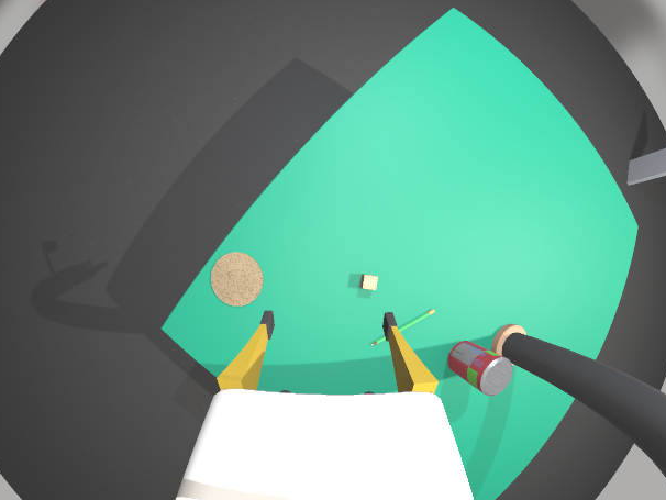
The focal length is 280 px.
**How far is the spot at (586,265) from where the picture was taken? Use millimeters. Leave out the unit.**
515

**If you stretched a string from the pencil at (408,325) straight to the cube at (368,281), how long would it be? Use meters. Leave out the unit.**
0.110

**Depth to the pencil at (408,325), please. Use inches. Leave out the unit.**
18.0

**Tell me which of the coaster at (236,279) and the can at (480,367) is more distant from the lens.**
coaster

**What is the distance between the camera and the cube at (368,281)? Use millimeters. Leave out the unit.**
437

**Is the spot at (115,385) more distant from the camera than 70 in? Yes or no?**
no

